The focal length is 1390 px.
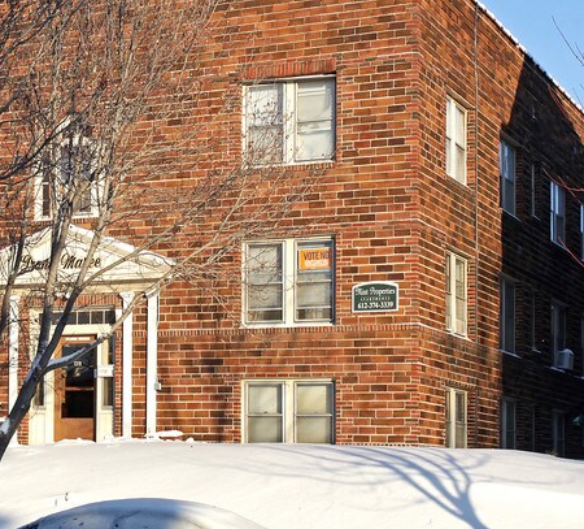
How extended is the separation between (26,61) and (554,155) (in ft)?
63.4

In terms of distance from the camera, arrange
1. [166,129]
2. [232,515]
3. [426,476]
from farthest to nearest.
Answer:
[166,129] > [426,476] > [232,515]

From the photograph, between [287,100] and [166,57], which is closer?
[166,57]

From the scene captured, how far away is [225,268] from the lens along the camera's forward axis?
2514 centimetres

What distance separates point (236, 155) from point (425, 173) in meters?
3.43

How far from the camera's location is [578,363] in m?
35.8

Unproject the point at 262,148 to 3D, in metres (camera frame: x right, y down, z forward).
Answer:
(-0.49, -1.95, 23.49)

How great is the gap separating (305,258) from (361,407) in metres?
2.91

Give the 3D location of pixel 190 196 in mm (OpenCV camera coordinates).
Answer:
(-1586, -1051, 21620)

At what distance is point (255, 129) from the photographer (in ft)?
81.6

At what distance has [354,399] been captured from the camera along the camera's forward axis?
2451cm

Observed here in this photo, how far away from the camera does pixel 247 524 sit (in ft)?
45.4

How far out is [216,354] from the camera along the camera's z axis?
83.6 ft

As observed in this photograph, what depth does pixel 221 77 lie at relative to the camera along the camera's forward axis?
25637 mm

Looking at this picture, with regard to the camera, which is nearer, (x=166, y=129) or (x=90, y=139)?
(x=90, y=139)

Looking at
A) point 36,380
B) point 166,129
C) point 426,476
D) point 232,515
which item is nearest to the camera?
point 232,515

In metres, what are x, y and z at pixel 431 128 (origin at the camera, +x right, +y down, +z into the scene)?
(2.56, -2.51, 25.69)

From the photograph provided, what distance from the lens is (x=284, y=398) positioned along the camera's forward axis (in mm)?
25072

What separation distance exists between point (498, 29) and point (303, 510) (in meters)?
14.7

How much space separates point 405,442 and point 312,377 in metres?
2.04

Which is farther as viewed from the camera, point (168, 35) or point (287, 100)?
point (287, 100)

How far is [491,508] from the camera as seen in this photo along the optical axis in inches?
730

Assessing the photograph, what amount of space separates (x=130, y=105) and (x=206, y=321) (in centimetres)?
869
